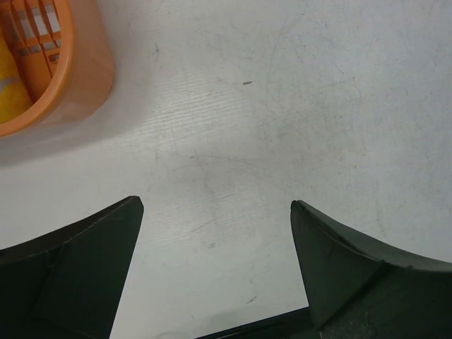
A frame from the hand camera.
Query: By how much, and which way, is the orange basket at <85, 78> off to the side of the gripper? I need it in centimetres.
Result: Something like 12.0 centimetres to the left.
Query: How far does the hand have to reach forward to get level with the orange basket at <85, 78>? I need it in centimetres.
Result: 13.6 centimetres more.
